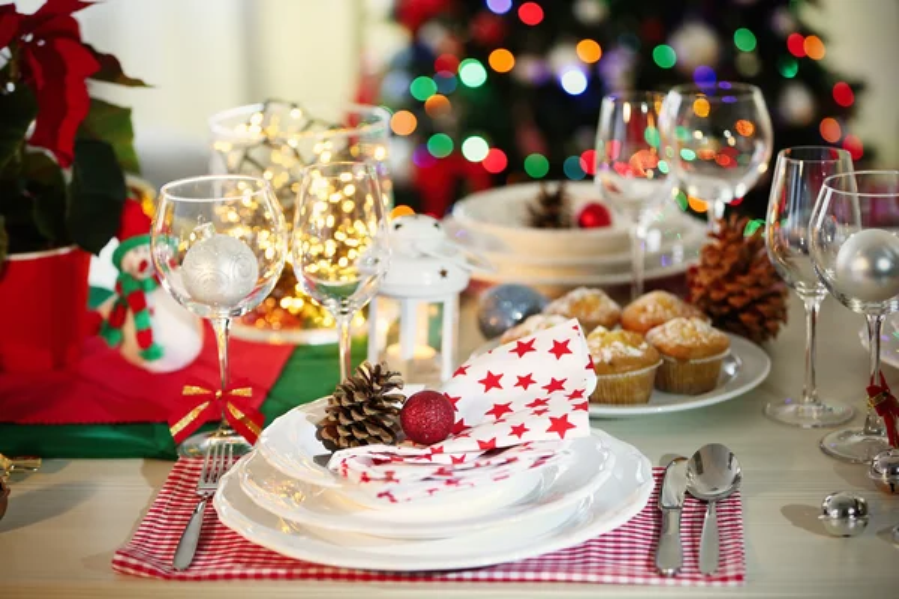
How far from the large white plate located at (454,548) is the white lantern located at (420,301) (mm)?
Straight line: 378 mm.
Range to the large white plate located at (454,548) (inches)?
I'd estimate 46.7 in.
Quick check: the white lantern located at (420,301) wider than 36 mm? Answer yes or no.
Yes
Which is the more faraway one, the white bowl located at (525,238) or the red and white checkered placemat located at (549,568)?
The white bowl is more distant.
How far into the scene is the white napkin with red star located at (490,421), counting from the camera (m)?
It's about 1.279 m away.
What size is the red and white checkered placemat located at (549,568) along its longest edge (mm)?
My estimate is 415 mm.
